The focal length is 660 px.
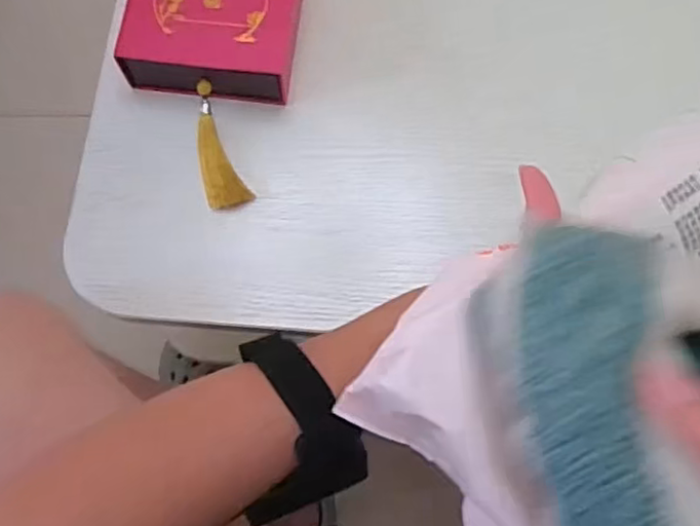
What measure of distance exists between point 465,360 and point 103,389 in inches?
8.52

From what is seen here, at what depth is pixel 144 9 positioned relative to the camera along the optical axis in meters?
0.441

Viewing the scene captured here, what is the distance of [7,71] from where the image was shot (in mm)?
1041

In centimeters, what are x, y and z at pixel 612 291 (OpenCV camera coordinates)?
(7.8, 0.8, 19.7)

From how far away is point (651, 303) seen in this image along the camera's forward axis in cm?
19.1

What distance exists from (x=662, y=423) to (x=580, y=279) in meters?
0.045

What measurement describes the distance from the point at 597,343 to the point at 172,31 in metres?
0.360

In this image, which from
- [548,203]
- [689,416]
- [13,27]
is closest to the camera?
[689,416]

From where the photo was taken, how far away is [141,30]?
43.7cm

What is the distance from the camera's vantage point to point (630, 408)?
0.603 feet

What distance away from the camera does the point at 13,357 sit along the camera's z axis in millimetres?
334

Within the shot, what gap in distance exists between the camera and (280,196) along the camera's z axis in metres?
0.463

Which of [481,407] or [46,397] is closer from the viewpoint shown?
[481,407]

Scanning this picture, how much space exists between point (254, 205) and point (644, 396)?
32.2cm

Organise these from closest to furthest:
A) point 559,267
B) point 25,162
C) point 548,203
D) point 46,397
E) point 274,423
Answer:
point 559,267, point 548,203, point 274,423, point 46,397, point 25,162

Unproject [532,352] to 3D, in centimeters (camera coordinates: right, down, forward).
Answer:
(5.5, 2.6, 20.0)

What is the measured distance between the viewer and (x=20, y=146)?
37.66 inches

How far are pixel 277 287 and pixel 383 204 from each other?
9.1 cm

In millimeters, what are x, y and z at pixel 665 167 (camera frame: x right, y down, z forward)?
(123, -37, 255)

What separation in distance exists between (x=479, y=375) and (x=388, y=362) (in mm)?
32

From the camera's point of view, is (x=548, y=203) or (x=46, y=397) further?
(x=46, y=397)

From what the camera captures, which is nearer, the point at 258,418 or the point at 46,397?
the point at 258,418

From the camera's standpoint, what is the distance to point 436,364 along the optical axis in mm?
237
